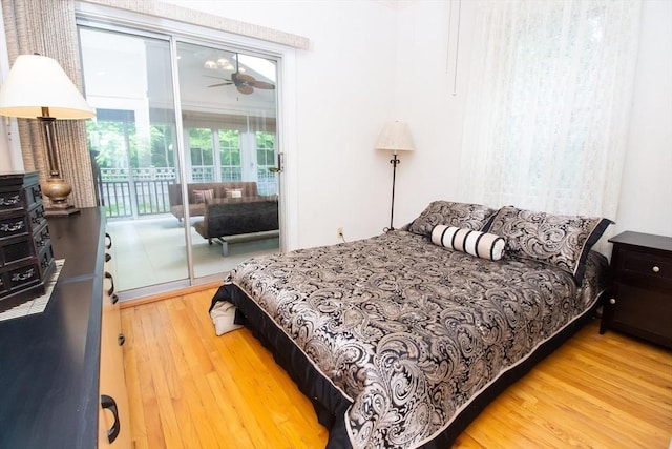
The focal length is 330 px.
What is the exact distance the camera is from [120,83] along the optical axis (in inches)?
100

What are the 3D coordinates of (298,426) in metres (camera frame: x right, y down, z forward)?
(-0.18, 0.95, 1.57)

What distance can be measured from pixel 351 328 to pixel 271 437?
0.64 m

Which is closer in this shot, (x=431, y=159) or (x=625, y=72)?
(x=625, y=72)

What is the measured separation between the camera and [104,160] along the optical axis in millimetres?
2564

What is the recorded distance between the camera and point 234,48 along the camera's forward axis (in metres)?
2.93

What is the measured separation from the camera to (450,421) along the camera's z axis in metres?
1.33

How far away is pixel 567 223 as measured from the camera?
89.4 inches

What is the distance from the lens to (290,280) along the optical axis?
75.8 inches

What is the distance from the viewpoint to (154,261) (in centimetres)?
296

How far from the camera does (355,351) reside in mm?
1295

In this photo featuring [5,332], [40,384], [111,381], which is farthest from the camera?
[111,381]

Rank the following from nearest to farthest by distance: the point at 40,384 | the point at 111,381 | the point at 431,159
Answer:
1. the point at 40,384
2. the point at 111,381
3. the point at 431,159

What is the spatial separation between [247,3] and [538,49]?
243 centimetres

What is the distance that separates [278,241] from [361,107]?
176cm

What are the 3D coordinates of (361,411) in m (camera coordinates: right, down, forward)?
(0.09, 0.65, 1.15)

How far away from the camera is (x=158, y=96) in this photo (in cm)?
269

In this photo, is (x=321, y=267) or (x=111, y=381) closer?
(x=111, y=381)

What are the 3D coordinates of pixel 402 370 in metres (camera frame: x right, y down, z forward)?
(0.24, 0.53, 1.20)

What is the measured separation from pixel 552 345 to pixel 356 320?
1371mm

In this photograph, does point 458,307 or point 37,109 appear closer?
point 458,307

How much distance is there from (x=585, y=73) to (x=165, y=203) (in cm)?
345

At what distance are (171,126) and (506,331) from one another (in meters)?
2.81
